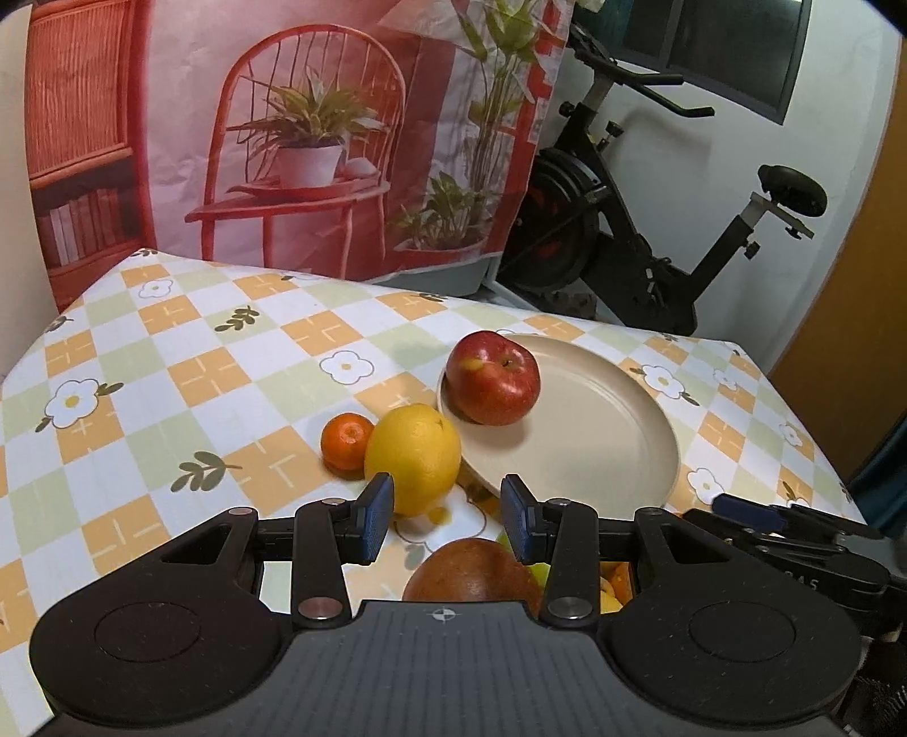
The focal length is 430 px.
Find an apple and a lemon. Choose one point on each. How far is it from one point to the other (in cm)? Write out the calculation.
Apple: at (492, 375), depth ~ 27.7 cm
Lemon: at (414, 444), depth ~ 22.6 cm
Difference across the image ~ 6.1 cm
Depth difference = 27.7 - 22.6 = 5.1 cm
Distance = sqrt(difference across the image**2 + depth difference**2) = sqrt(6.1**2 + 5.1**2) = 8.0 cm
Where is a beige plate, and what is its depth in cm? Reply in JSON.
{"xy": [596, 441], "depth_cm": 32.2}
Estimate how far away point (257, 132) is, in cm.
59.8
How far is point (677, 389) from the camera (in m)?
0.41
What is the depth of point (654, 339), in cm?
49.3
